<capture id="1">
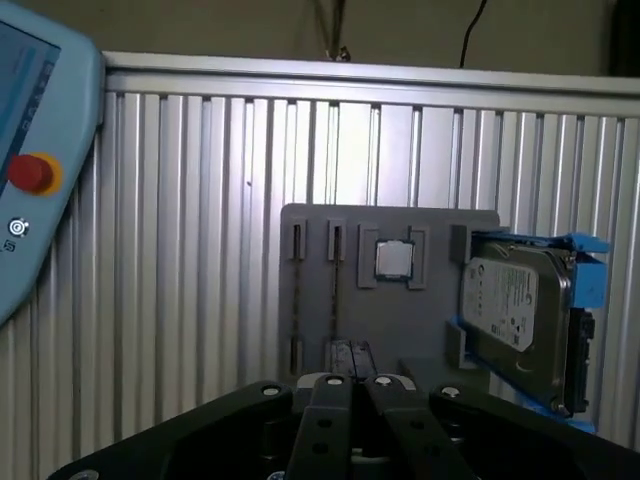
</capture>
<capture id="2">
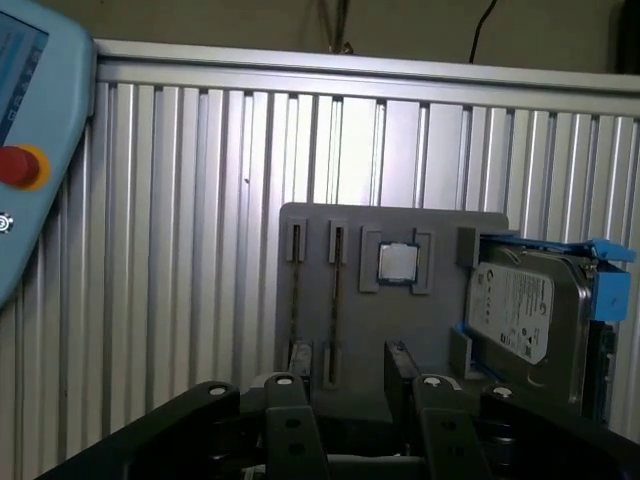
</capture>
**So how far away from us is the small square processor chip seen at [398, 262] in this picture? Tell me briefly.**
It's about 34.4cm away.

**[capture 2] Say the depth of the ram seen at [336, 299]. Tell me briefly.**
Roughly 35.3cm.

